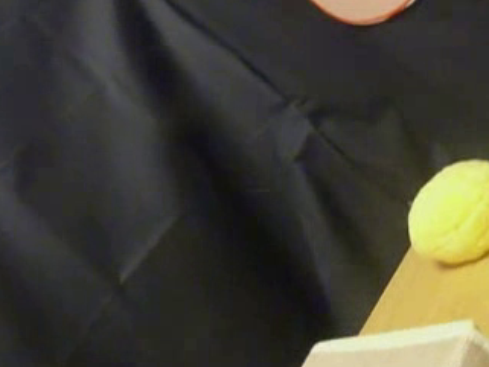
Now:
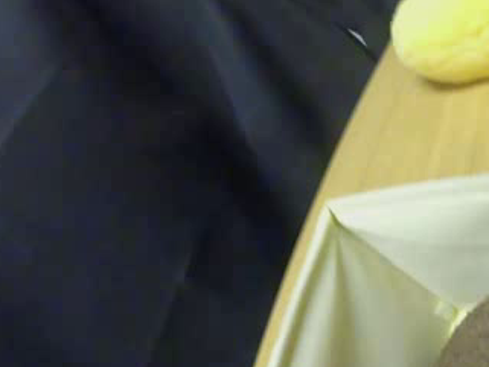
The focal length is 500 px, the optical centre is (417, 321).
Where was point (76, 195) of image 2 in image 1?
[190, 313]
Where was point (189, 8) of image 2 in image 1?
[283, 173]
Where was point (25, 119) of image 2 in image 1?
[156, 249]
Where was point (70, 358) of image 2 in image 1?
out of view
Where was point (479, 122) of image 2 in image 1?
[463, 290]
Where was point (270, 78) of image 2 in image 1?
[345, 241]
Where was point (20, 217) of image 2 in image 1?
[145, 321]
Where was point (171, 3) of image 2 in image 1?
[270, 173]
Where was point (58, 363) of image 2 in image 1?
out of view
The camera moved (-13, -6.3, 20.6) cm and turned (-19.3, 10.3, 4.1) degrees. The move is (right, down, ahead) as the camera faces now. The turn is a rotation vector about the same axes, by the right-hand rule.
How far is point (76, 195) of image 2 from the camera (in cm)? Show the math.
Match in image 1: (190, 313)
Lens distortion: too large to triangulate
Depth: about 58.7 cm
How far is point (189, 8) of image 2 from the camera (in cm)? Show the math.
Match in image 1: (283, 173)
Lens distortion: too large to triangulate
Depth: about 60.4 cm
